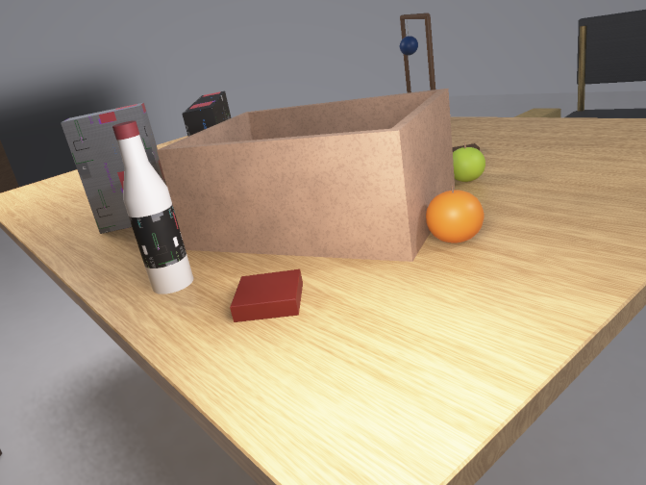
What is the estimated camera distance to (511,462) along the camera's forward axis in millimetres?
1279

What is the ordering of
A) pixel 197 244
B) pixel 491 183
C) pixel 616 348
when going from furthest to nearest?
pixel 616 348 > pixel 491 183 > pixel 197 244

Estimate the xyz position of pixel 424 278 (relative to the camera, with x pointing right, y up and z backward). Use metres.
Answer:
(0.120, -0.043, -0.624)

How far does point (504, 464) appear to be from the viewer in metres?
1.277

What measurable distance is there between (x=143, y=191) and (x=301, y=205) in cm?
20.9

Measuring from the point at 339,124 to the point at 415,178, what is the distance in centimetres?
27.4

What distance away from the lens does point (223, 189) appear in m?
0.747

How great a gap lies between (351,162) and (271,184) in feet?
0.412

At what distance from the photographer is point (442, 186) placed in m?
0.801

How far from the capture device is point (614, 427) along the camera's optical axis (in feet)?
4.382

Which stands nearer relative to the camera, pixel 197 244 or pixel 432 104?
pixel 432 104

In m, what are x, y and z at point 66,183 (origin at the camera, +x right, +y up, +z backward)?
(-0.776, 0.180, -1.500)

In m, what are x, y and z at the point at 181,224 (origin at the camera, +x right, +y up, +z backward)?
(-0.229, 0.029, -0.814)

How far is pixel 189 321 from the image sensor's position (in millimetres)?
614

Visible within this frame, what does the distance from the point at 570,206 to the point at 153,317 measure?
1.940 ft

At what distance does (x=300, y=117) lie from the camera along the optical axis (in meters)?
0.922

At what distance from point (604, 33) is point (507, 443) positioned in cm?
234.9

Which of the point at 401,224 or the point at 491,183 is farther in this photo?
the point at 491,183

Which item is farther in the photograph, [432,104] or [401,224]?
[432,104]

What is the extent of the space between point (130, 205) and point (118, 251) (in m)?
0.266

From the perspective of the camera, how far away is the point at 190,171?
0.759m

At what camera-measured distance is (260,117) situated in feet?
3.137

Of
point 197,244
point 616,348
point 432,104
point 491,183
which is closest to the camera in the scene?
point 432,104
